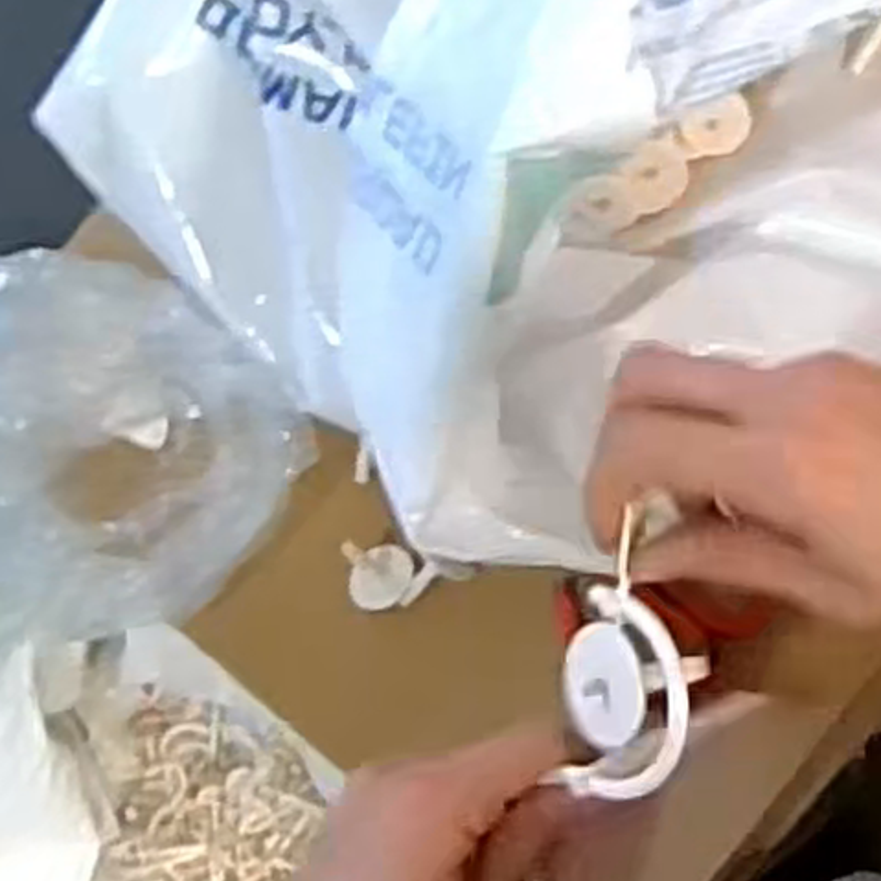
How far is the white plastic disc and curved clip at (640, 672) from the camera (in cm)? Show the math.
Edge pixels: (646, 514), (567, 793)
Real size ≈ 8.2 cm
Apparent size = sqrt((646 - 567)^2 + (793 - 514)^2) = 290 px
Focal length ≈ 1350 px
Distance from the camera = focal length * real size / apparent size = 1350 * 8.2 / 290 = 38.2 cm
